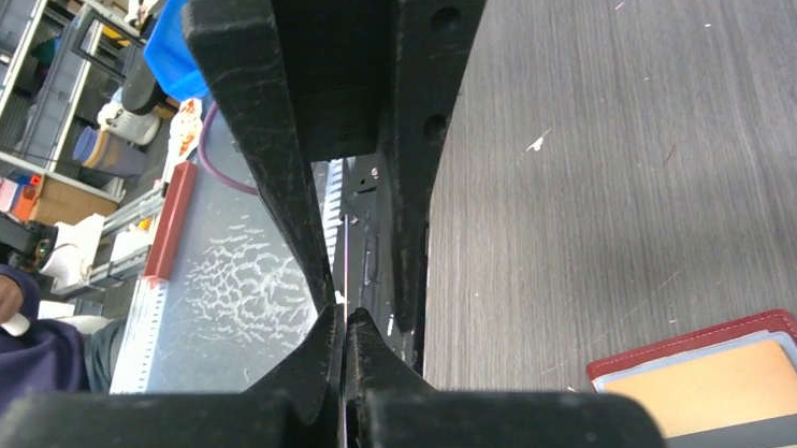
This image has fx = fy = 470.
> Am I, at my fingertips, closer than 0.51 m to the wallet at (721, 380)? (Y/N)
Y
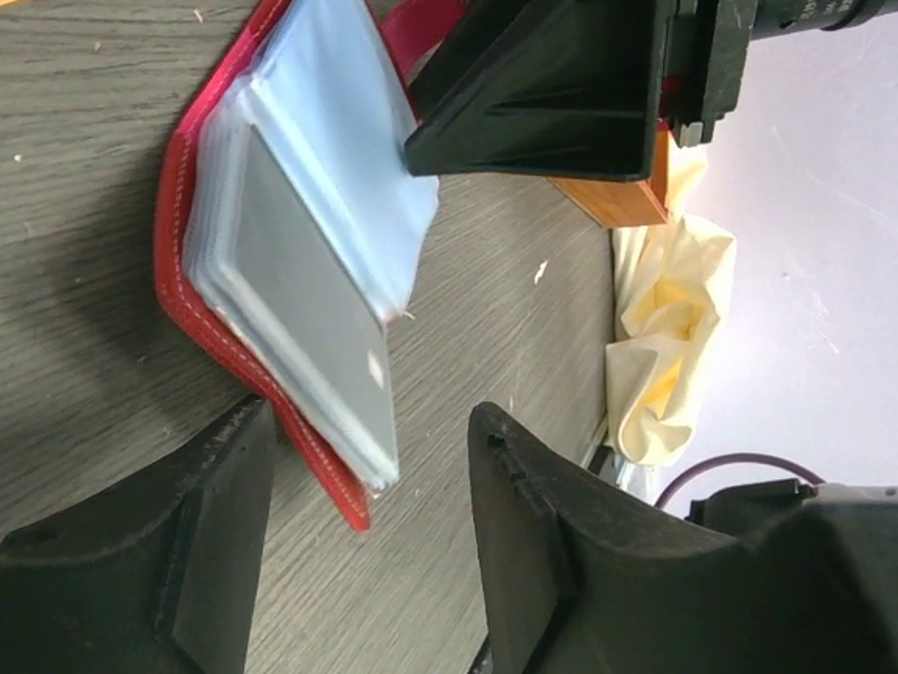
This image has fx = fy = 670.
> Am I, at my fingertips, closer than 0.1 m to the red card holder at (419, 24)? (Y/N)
N
